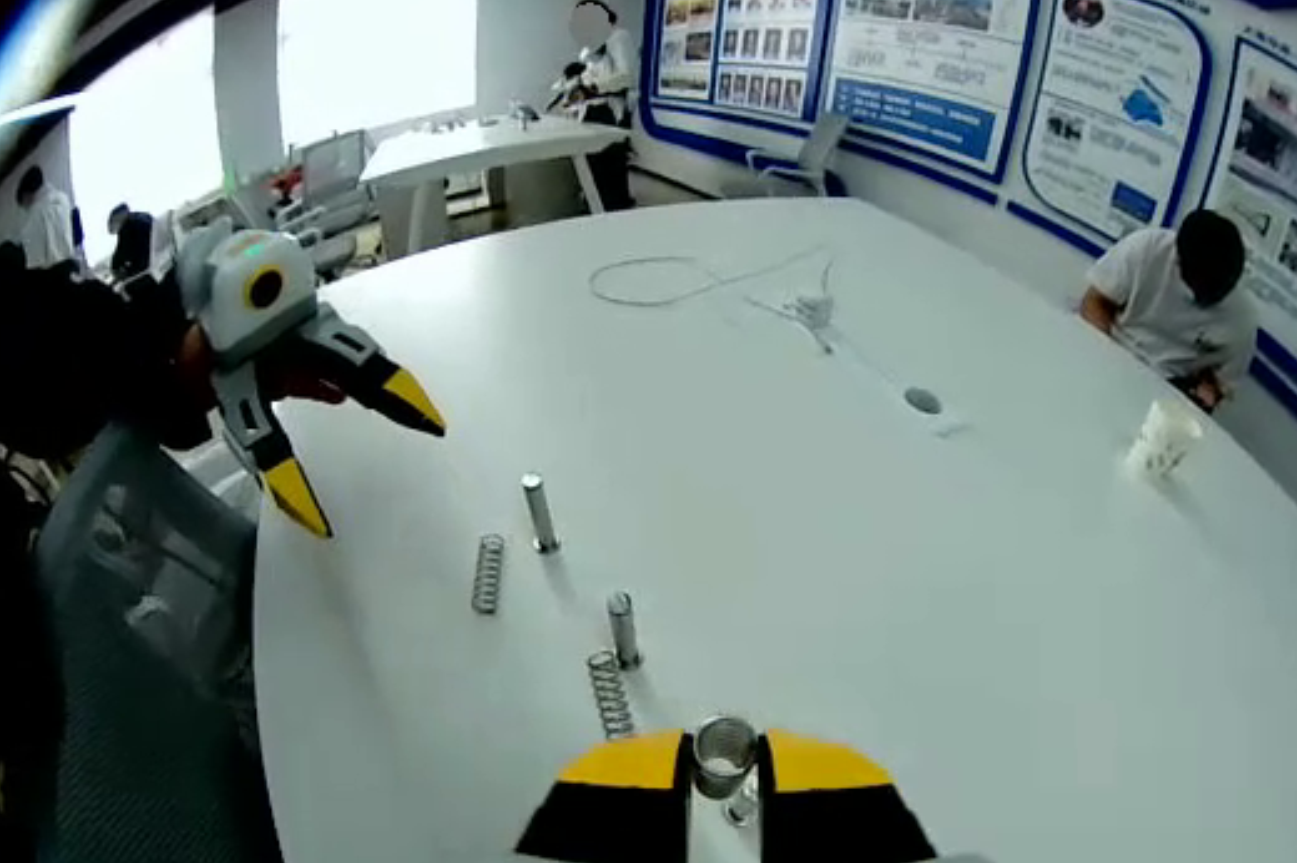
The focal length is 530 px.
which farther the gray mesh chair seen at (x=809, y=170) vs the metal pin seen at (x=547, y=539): the gray mesh chair
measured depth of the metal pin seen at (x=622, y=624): 9 inches
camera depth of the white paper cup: 16 inches
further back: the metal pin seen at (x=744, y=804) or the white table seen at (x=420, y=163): the white table
